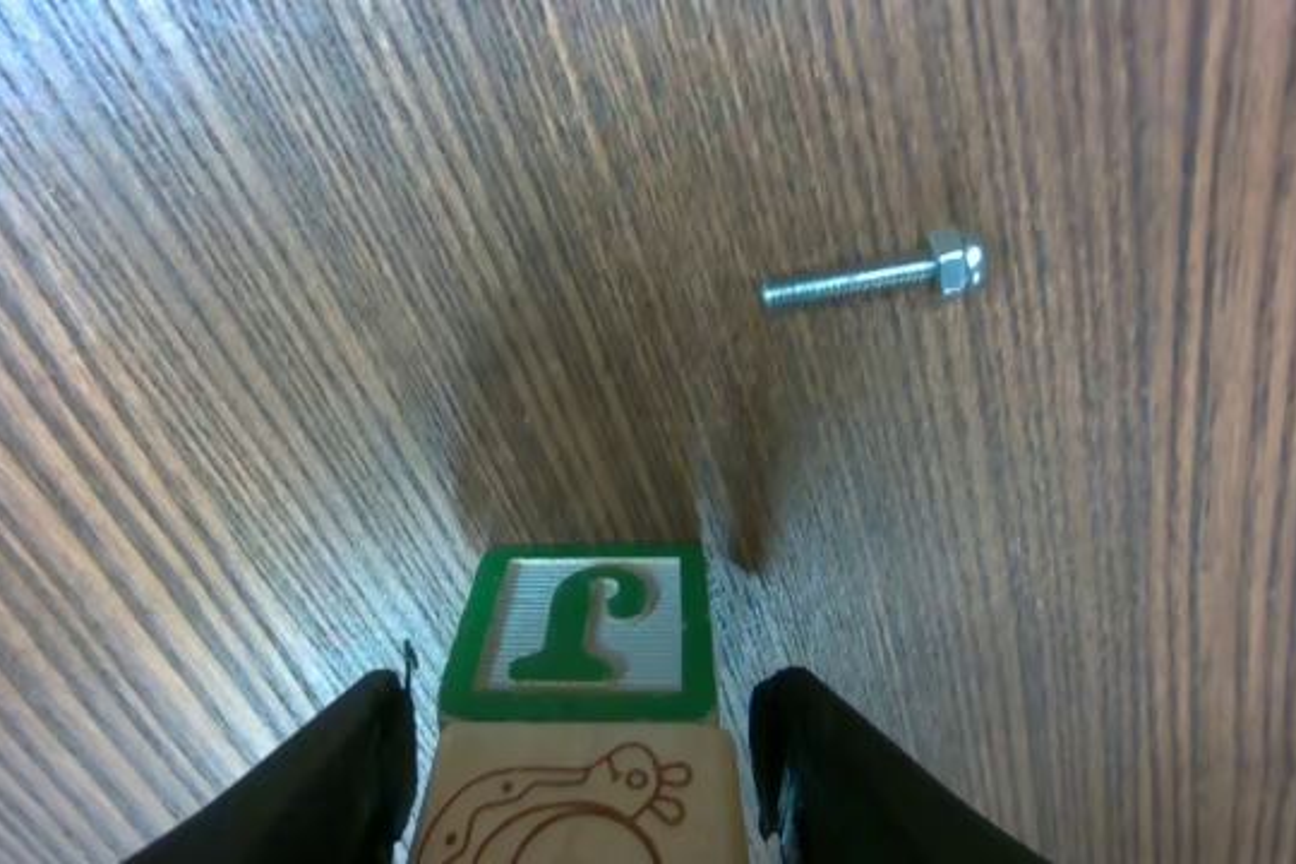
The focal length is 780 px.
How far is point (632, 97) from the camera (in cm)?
7.9
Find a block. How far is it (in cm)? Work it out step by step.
Pixel: (555, 793)
Edges: (428, 793), (738, 793)
Apparent span = 738 - 428 = 310 px
Physical span: about 2.9 cm
Distance = focal length * physical span / apparent span = 780 * 2.9 / 310 = 7.3 cm
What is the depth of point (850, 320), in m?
0.089
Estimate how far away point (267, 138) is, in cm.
8.2
